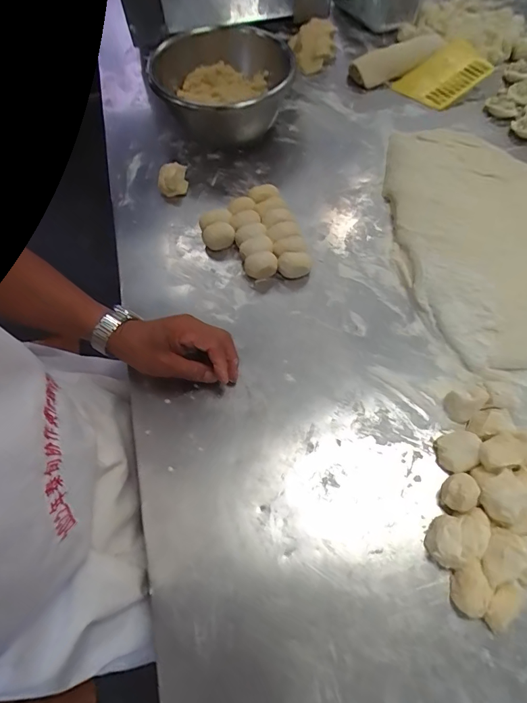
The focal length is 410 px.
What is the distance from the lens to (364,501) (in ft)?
1.479

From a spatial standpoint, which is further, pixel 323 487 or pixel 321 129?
pixel 321 129

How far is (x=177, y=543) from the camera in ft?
1.429

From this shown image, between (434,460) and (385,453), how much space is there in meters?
0.057

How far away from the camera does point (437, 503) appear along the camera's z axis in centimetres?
45.1

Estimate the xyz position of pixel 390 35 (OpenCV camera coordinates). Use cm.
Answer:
(28.3, -70.3, 91.3)

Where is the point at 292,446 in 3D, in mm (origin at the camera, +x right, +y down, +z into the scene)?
(35, 112, 484)

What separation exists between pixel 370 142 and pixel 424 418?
1.715ft

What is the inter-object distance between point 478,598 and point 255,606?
211 millimetres

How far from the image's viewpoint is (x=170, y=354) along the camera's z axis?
477 millimetres

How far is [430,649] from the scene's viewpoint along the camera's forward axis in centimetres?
38.6

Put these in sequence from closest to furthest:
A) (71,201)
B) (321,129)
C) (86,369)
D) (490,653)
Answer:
(490,653) < (86,369) < (321,129) < (71,201)

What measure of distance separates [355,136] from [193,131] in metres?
0.299

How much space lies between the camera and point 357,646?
38.9 cm

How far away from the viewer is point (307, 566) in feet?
1.388

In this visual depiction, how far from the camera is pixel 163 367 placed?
0.474 meters

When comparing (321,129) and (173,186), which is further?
(321,129)

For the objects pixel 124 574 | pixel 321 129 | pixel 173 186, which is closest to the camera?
pixel 124 574

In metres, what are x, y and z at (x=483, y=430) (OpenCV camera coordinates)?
(0.247, 0.089, 0.461)

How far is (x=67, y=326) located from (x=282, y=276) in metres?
0.295

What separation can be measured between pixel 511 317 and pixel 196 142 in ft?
1.960

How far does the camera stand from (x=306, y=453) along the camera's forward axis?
0.480 metres

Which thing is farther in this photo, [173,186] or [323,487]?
[173,186]
